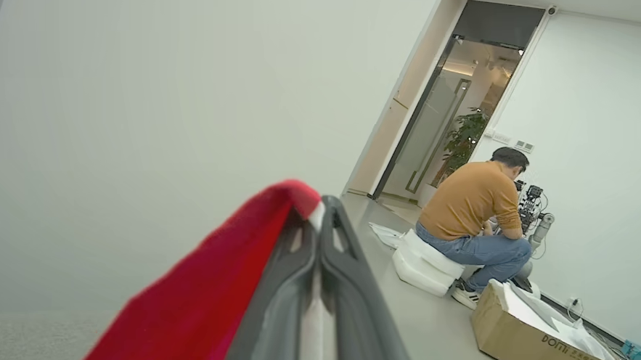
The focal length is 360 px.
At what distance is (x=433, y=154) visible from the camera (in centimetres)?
446.5

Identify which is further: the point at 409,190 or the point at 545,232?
the point at 409,190

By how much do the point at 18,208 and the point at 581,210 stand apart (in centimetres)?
381.5

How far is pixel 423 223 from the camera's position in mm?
2265

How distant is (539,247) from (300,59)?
10.878 feet

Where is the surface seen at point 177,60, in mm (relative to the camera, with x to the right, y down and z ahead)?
(-273, -229, 670)

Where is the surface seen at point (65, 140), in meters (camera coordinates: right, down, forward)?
(-0.442, -0.069, 0.592)

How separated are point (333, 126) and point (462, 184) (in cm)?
134.1

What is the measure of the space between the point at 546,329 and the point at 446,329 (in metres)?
0.456

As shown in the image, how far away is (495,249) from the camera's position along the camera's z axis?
209.2cm

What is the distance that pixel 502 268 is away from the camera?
2138 millimetres

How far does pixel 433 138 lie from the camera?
4.373 m

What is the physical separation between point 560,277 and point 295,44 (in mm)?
3444

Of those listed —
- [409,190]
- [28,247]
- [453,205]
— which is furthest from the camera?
[409,190]

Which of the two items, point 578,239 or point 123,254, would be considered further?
point 578,239

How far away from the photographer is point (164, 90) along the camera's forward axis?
677 millimetres

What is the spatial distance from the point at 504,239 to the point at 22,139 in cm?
223.8

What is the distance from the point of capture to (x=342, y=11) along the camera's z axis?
35.52 inches

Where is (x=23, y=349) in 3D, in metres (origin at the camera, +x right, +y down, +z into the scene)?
(-0.292, 0.167, 0.323)

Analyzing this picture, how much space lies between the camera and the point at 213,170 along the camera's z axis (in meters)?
0.829

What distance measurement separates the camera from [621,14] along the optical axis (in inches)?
115.90

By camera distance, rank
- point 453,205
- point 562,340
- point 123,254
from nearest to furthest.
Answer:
1. point 123,254
2. point 562,340
3. point 453,205

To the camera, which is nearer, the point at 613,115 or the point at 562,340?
the point at 562,340
